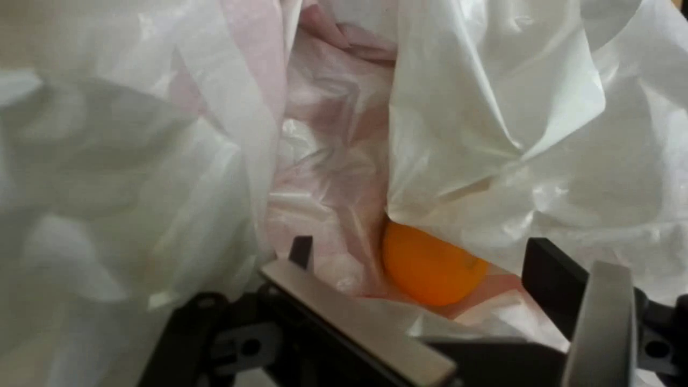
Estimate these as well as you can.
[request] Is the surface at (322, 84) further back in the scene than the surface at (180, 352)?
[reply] yes
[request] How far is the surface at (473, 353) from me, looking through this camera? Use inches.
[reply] 3.5 inches
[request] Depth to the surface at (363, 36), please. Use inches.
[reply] 8.6 inches
